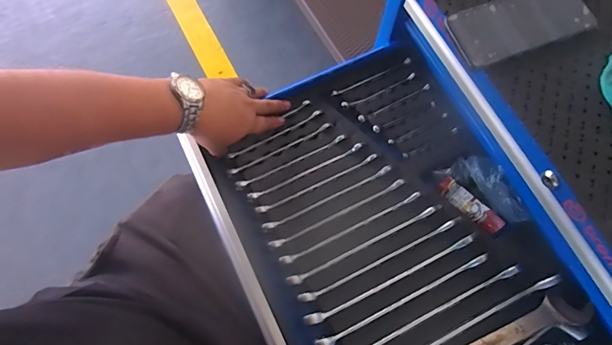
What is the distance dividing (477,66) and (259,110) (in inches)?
11.11

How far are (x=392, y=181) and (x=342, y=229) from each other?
3.94 inches

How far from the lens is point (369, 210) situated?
1.821 ft

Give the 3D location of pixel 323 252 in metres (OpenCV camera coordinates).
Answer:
(0.024, 0.109, 0.535)

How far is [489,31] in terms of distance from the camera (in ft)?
1.47

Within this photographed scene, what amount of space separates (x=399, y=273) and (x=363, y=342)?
0.328 ft

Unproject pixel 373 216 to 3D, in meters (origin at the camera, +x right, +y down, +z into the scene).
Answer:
(0.095, 0.061, 0.552)

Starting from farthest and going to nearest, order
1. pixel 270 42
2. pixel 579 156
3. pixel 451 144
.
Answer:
pixel 270 42 → pixel 451 144 → pixel 579 156

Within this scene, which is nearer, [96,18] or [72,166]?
[72,166]

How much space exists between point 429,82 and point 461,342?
37.0 centimetres

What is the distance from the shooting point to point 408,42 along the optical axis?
1.999 ft

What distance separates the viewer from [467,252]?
52.8cm

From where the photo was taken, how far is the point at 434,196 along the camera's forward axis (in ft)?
1.81

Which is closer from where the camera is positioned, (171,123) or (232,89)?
(171,123)

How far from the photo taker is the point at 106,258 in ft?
1.59

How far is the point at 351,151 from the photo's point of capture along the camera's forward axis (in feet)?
1.90

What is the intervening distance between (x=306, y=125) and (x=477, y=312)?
0.34 m

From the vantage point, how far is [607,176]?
405mm

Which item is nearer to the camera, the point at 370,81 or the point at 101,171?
the point at 370,81

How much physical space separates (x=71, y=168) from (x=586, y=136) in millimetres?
1495

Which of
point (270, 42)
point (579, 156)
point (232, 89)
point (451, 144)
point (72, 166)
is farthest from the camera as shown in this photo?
point (270, 42)

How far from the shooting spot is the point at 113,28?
164.4 centimetres

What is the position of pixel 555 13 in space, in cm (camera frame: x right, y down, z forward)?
(28.8, -18.3, 45.5)
